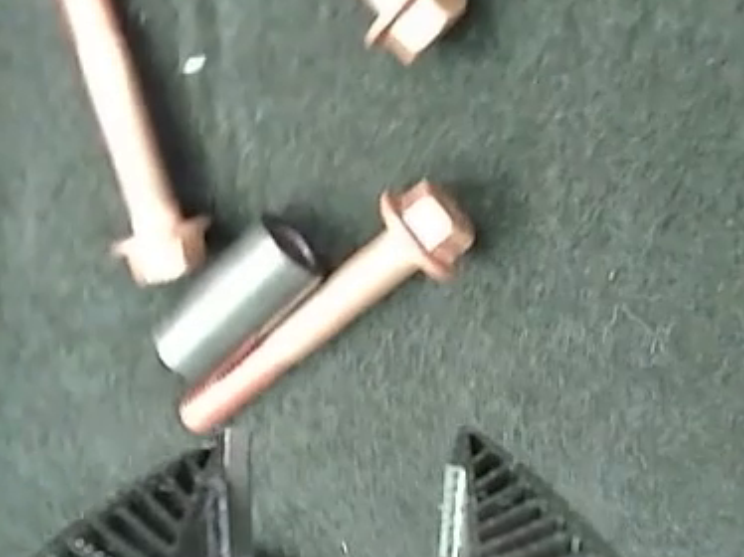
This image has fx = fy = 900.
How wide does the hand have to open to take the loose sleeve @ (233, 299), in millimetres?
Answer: 17 mm
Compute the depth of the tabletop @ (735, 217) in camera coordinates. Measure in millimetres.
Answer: 168 mm
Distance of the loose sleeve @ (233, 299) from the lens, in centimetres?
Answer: 16.6 cm
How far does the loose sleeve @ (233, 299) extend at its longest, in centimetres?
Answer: 3.7 cm
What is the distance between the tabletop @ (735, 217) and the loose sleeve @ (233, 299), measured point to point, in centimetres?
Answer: 9.4 cm
